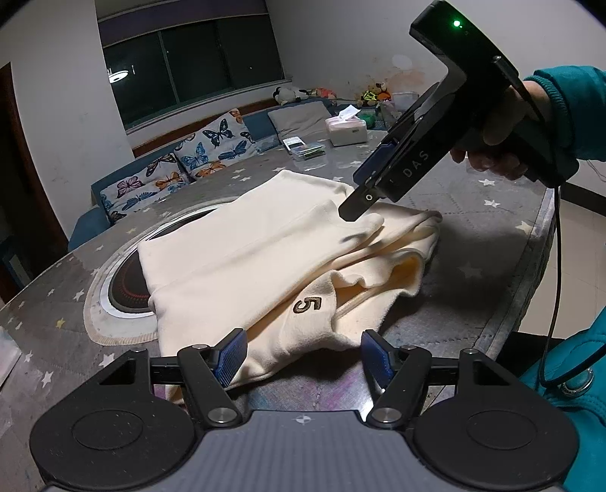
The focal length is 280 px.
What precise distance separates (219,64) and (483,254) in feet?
10.969

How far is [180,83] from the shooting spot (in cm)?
228.5

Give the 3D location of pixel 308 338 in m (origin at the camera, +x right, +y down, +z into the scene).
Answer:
(0.002, 0.042, 0.159)

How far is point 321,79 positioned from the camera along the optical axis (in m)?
2.594

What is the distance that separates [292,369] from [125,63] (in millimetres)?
3198

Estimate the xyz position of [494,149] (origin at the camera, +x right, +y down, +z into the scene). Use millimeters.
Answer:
(145, -90, 166)

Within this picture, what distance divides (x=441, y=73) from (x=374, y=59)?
666 mm

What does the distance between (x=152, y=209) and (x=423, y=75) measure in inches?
90.54

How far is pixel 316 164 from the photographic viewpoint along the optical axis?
52.6 cm

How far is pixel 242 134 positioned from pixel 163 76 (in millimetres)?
1329

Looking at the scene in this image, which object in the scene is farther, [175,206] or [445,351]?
[175,206]

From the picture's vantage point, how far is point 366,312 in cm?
19.0

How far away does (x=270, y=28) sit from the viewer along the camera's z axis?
2.550 metres

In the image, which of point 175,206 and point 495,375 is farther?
point 175,206

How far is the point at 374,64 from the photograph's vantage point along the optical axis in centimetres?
203.5

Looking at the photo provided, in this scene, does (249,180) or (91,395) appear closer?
(91,395)

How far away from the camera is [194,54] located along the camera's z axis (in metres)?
2.211

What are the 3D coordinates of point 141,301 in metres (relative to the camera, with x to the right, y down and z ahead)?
(-0.185, 0.040, 0.279)

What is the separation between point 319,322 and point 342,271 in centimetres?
6.4

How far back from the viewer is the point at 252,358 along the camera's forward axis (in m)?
0.172

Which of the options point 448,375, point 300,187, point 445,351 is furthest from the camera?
point 300,187

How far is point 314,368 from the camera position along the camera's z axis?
169 mm

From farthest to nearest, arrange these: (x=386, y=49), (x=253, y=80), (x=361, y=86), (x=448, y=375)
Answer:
(x=253, y=80)
(x=361, y=86)
(x=386, y=49)
(x=448, y=375)
